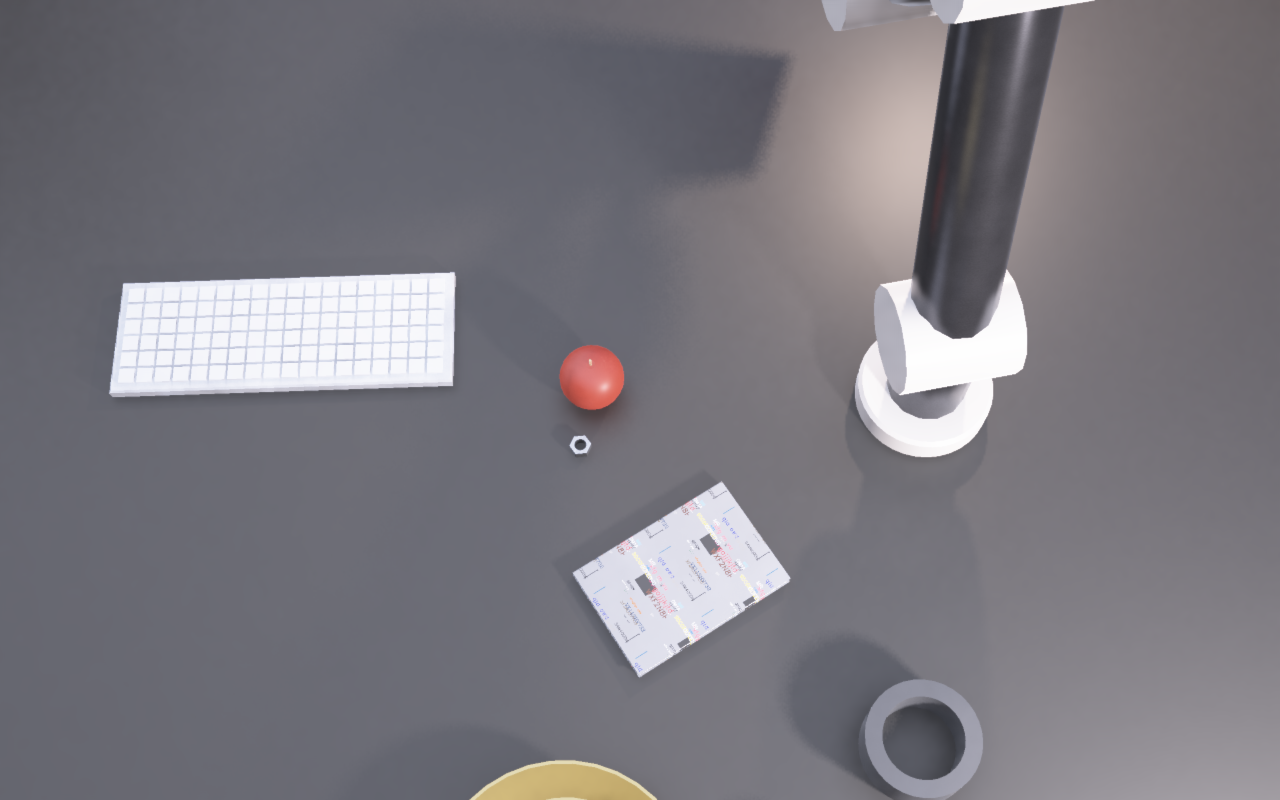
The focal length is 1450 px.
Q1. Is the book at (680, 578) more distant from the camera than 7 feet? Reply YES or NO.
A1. NO.

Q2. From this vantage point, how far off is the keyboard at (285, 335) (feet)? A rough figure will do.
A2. 5 feet.

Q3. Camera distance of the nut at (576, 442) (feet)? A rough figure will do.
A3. 5 feet.

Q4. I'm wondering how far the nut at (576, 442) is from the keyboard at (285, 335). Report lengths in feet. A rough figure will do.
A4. 1 foot.

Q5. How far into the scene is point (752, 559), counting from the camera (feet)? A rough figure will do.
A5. 5 feet.

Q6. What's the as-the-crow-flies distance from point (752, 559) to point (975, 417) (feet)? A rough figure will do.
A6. 1 foot.

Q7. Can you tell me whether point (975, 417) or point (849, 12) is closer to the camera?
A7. Point (849, 12).

